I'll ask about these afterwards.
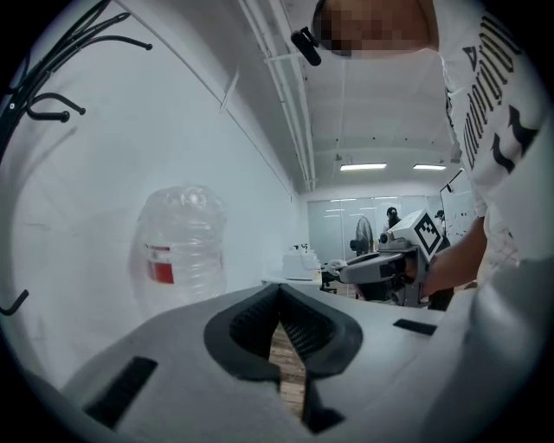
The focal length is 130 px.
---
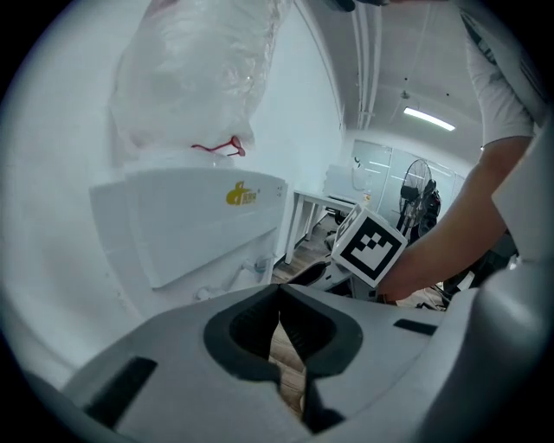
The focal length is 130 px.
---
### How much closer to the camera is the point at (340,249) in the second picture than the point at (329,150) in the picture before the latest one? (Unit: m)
2.95

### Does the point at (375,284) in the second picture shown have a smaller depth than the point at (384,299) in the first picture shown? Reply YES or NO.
YES

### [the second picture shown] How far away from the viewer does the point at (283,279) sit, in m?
1.20

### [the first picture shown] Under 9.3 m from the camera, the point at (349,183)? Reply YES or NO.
YES

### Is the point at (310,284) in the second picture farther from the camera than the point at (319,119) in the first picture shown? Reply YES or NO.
NO

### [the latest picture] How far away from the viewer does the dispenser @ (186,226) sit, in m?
0.11

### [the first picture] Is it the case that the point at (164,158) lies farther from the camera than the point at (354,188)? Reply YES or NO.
NO

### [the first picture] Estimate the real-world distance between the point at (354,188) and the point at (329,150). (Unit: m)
1.47

